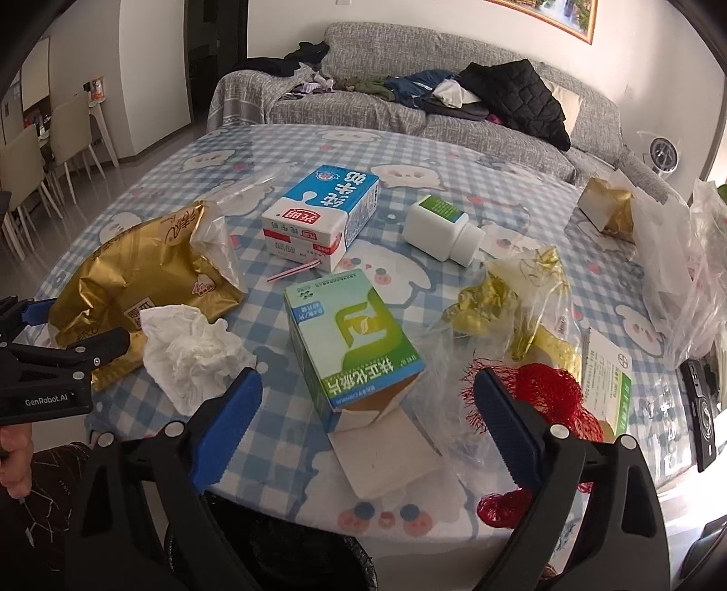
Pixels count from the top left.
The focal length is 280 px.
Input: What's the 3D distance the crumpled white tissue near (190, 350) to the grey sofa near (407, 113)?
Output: Best guess: 1047 millimeters.
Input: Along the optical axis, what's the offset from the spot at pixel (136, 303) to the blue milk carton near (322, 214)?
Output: by 73 millimeters
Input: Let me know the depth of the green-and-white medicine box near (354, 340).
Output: Estimated at 133 millimeters.
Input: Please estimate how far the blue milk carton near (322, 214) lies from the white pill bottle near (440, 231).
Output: Approximately 97 millimeters.
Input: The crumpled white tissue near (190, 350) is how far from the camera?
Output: Estimated at 136 millimeters.
